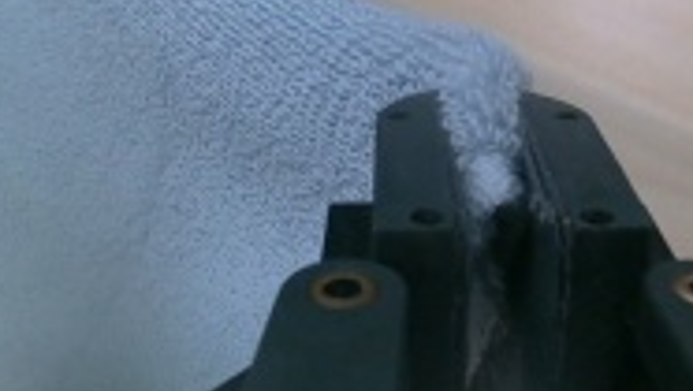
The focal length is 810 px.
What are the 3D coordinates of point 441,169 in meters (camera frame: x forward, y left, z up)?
(0.087, -0.010, 0.003)

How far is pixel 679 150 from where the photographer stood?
0.849ft

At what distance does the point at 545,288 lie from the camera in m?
0.08

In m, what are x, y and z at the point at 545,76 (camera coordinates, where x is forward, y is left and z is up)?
(0.296, -0.075, 0.045)

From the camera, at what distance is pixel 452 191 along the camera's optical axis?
8.3 cm

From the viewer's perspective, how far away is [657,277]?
0.230ft

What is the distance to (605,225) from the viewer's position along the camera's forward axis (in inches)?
2.95

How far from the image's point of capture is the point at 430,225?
0.253ft

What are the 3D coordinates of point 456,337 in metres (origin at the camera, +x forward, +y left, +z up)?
(0.080, -0.011, -0.014)

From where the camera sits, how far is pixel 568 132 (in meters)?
0.09

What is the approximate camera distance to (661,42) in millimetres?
288

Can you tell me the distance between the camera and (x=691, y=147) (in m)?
0.26
